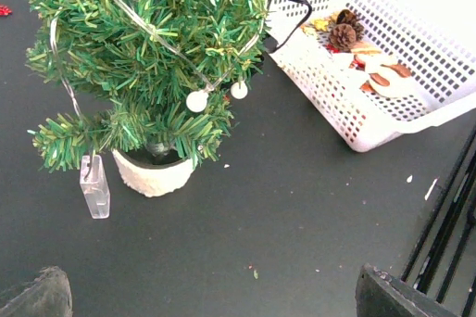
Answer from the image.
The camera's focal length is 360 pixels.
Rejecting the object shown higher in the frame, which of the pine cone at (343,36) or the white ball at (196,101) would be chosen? The white ball
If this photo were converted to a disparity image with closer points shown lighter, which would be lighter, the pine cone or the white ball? The white ball
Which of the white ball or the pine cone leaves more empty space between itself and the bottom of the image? The pine cone
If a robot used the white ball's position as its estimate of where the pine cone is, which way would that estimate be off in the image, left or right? Left
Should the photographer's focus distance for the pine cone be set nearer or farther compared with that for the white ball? Farther
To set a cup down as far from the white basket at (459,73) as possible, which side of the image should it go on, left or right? Left
